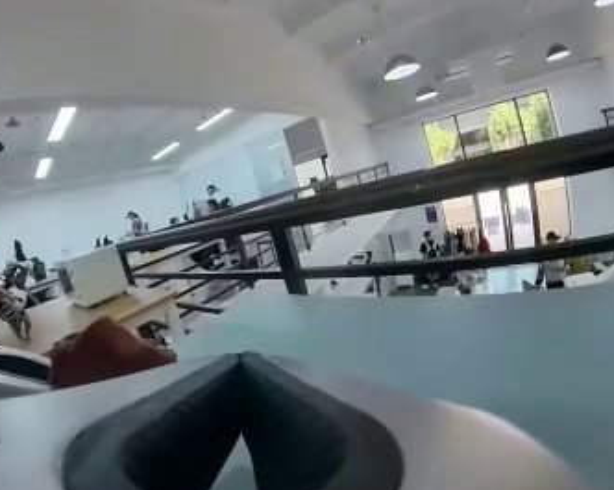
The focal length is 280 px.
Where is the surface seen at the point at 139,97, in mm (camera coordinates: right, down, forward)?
(-1424, -1308, 1956)

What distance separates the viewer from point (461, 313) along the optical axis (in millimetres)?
542

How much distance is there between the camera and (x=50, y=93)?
1309mm

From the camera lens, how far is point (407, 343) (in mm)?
499

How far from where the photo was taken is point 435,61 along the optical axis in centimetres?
516.6

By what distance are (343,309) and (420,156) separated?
6599mm

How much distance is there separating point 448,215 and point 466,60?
350.5cm

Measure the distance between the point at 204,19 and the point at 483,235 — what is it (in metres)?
7.058

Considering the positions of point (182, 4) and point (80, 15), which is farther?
point (182, 4)

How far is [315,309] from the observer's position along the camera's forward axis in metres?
0.715

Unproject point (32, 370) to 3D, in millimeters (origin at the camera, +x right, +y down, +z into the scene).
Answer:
(-197, 103, 139)

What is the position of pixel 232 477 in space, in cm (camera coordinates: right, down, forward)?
(-7.2, 27.5, 27.2)

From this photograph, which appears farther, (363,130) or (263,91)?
(363,130)

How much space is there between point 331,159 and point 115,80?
4.068 metres

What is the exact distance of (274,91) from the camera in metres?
3.570

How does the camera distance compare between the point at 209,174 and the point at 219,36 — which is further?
the point at 209,174

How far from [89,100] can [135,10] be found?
1.174 meters

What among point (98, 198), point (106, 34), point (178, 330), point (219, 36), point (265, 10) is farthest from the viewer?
point (98, 198)

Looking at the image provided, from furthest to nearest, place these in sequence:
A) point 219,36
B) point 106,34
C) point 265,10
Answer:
point 265,10 → point 219,36 → point 106,34

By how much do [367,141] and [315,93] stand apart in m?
2.481

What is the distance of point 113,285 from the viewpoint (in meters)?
1.242

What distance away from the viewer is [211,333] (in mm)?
682

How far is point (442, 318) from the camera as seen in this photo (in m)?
0.543
